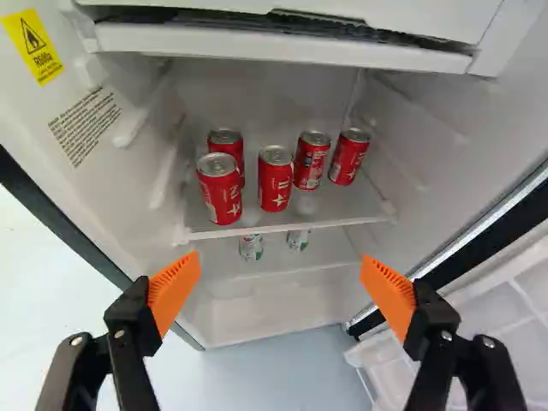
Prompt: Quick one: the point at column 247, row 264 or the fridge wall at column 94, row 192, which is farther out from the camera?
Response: the point at column 247, row 264

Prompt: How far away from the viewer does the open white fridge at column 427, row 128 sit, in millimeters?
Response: around 305 mm

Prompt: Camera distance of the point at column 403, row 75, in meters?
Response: around 0.336 m

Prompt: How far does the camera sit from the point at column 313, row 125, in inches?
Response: around 19.4 in

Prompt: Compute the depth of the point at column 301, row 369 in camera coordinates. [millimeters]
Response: around 549 mm

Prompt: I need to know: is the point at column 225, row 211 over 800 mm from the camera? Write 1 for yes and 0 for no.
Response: 0

